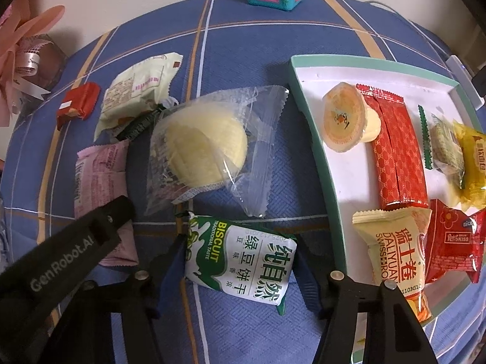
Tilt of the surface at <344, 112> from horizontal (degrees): 68 degrees
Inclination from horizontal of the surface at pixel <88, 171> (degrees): 4 degrees
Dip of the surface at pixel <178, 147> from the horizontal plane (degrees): 27 degrees
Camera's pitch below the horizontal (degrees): 76 degrees
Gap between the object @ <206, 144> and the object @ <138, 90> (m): 0.014 m
